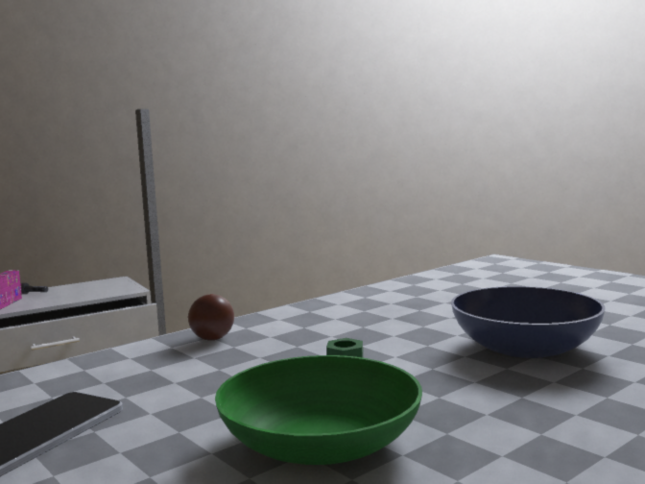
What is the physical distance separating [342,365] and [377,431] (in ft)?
0.484

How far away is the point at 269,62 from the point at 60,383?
7.542ft

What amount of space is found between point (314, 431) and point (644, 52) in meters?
2.401

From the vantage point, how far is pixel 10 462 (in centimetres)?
52.4

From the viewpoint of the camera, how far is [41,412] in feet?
2.019

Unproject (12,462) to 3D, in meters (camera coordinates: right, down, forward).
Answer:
(-0.241, 0.171, 0.525)

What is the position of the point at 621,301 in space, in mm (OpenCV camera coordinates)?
(415, 82, 949)

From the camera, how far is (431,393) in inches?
25.60

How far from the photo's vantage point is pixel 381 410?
1.916ft

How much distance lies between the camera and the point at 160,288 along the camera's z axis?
279.8 centimetres

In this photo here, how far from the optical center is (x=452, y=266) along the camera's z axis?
1214 millimetres

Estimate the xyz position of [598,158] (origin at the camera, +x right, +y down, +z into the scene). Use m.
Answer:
(1.042, -0.313, 2.582)

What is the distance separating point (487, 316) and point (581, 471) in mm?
337

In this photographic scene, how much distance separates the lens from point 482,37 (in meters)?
2.608

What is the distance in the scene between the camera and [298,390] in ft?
2.031

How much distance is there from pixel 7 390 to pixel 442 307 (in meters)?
0.556

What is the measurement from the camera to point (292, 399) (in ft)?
2.007

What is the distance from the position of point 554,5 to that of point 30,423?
8.077 feet
